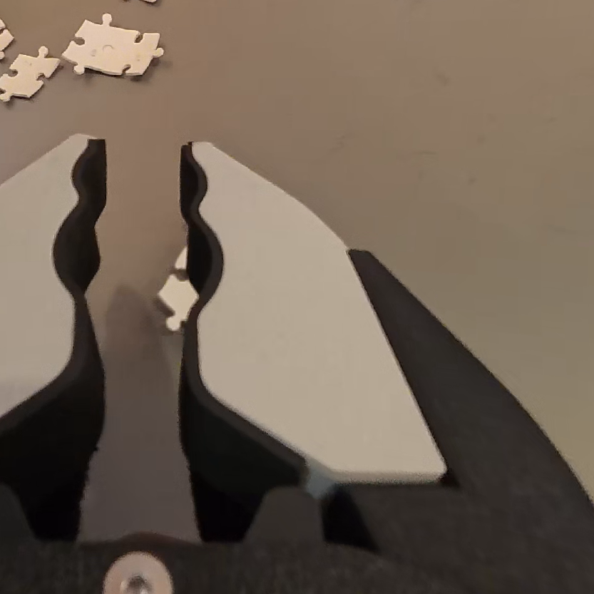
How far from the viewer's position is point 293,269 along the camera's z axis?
0.093 m

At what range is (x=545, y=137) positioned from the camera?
259 millimetres

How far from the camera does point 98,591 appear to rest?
2.03 inches

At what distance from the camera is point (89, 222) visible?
0.099m
